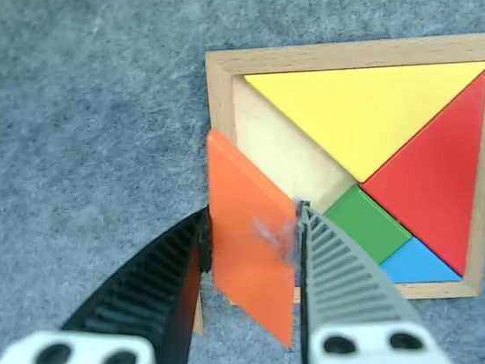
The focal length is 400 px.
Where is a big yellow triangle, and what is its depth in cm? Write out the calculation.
Position in the image: (360, 113)
Edge pixels: (366, 68), (372, 173)
Apparent size = √((372 - 366)² + (173 - 68)²) = 105 px
Real size ≈ 4.4 cm
Distance = focal length × real size / apparent size = 400 × 4.4 / 105 = 16.8 cm
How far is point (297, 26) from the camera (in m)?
0.164
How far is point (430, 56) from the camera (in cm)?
15.7
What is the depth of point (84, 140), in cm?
18.1
